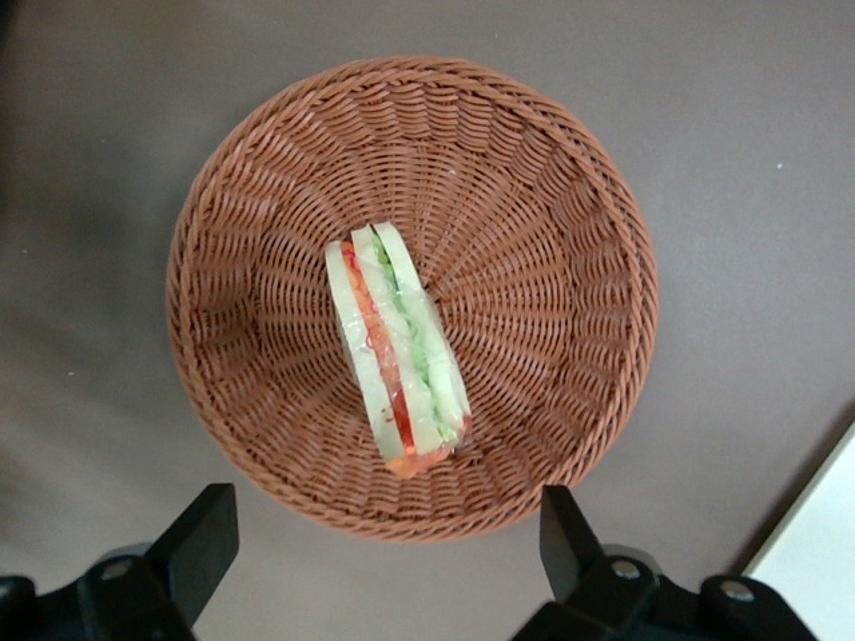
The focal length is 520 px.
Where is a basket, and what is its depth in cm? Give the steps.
Pixel: (563, 266)
Edges: (208, 429), (614, 168)
Apparent size = √((614 − 208)² + (429 − 168)²) = 483 px
Real size ≈ 29.0 cm
Distance = focal length × real size ÷ apparent size = 520 × 29.0 ÷ 483 = 31.2 cm
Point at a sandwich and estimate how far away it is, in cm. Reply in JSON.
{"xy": [397, 349], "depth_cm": 27.0}
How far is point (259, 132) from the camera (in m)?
0.289
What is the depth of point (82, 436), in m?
0.393
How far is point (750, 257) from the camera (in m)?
0.343
